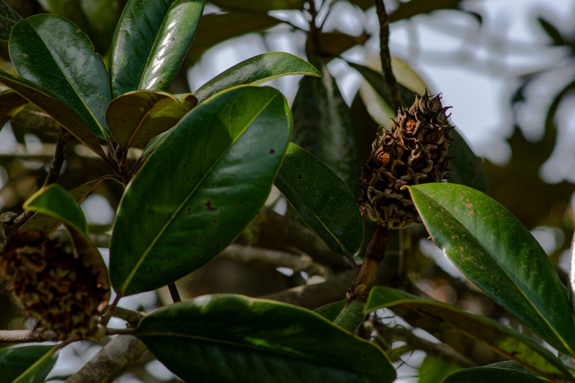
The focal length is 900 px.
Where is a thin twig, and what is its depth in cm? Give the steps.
Location: (57, 158)
Opposite edges: (49, 184), (65, 130)
Size in pixels = sqrt((65 - 49)**2 + (184 - 130)**2) = 56 px
Real size ~ 4.2 cm
Distance from the camera = focal length * real size / size in pixels = 900 * 4.2 / 56 = 67.5 cm
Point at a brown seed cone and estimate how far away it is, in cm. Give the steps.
Location: (406, 162)
Opposite edges: (377, 220), (438, 96)
Size in pixels = sqrt((438 - 377)**2 + (220 - 96)**2) = 138 px
Real size ~ 8.4 cm
Distance from the camera = focal length * real size / size in pixels = 900 * 8.4 / 138 = 54.8 cm
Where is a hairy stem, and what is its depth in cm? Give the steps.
Location: (370, 264)
Opposite edges: (355, 299), (386, 227)
Size in pixels = sqrt((386 - 355)**2 + (299 - 227)**2) = 78 px
Real size ~ 4.9 cm
Distance from the camera = focal length * real size / size in pixels = 900 * 4.9 / 78 = 56.5 cm
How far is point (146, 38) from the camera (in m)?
0.60
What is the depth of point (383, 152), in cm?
55.1
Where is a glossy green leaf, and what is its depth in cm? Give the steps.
Location: (199, 188)
Opposite edges: (117, 291), (277, 91)
Size in pixels = sqrt((277 - 117)**2 + (291 - 91)**2) = 256 px
Real size ~ 13.8 cm
Distance from the camera = focal length * real size / size in pixels = 900 * 13.8 / 256 = 48.5 cm
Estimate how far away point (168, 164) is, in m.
0.48
